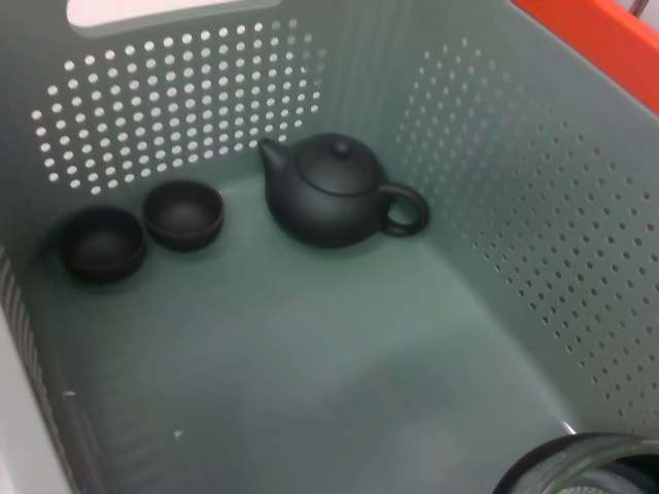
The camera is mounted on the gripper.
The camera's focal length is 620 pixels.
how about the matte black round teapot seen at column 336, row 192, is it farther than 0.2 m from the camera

Yes.

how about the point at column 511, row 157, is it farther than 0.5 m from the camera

No.

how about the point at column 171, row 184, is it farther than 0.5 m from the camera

No.

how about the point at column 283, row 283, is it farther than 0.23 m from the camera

Yes.

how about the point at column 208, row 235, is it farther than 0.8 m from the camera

No.

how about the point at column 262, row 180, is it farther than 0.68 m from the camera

No.

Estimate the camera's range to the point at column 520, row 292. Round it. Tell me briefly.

Maybe 0.37 m.

